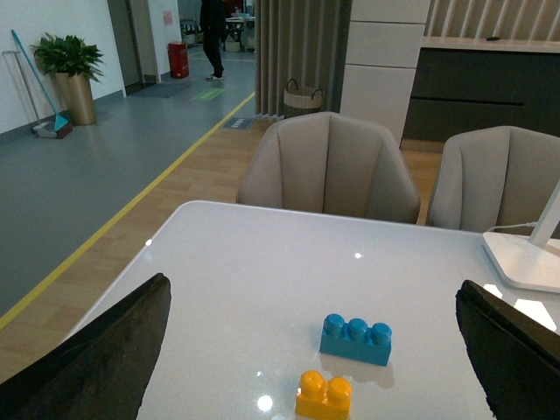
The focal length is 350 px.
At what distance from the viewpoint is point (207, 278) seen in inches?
25.16

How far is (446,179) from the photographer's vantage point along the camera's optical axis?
837 millimetres

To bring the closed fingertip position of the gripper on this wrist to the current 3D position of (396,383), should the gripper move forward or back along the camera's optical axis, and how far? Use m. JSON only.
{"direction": "forward", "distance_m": 0.355}

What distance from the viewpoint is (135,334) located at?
0.261 feet

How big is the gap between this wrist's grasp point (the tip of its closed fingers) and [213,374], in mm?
422

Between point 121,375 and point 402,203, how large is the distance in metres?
0.847

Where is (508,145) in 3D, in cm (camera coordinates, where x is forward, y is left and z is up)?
(81.9, -54.3, 16.4)

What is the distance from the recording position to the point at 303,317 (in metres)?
0.558

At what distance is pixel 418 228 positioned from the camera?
820 mm

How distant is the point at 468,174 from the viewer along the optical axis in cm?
83.1

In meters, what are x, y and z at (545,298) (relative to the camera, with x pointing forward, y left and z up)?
(0.618, -0.476, -0.150)

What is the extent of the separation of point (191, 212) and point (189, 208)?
2.0 centimetres

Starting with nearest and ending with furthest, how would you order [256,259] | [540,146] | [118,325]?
[118,325]
[256,259]
[540,146]

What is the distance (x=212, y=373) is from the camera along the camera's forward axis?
46.7 centimetres

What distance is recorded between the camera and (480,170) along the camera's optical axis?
82.3 centimetres

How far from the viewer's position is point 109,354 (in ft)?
0.232

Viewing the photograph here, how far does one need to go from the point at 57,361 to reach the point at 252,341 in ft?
1.563

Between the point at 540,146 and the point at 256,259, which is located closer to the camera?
the point at 256,259

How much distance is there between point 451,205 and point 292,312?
0.511 meters

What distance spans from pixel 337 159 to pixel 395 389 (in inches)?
22.20

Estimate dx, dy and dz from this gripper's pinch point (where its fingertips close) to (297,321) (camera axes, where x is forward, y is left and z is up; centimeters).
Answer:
(44.9, -1.9, -14.7)

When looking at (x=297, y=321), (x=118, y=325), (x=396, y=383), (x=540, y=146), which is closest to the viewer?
(x=118, y=325)

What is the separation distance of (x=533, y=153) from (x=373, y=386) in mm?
692

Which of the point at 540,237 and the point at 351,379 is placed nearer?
the point at 351,379

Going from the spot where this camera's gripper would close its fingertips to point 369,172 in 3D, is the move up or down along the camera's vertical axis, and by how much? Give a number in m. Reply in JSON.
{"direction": "up", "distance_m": 0.126}

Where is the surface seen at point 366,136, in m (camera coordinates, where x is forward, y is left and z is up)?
(0.850, -0.211, 0.192)

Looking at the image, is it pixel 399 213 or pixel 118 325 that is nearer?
pixel 118 325
